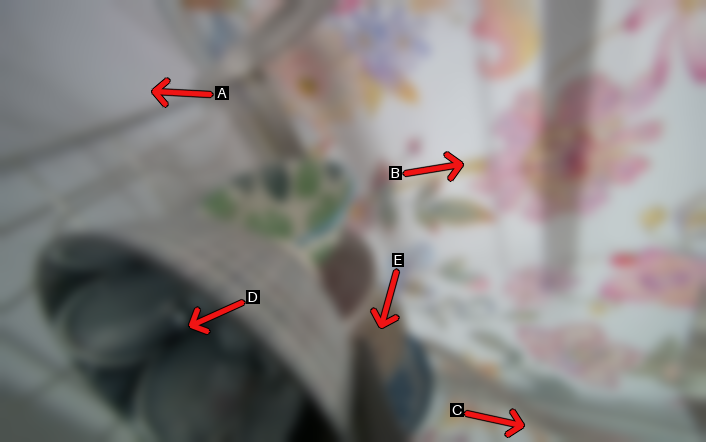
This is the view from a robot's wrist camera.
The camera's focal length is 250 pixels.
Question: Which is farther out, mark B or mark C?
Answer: mark C

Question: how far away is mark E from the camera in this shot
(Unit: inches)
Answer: 10 inches

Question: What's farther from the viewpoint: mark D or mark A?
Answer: mark A

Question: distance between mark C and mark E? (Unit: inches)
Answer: 19 inches

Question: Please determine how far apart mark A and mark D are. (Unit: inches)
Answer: 7 inches

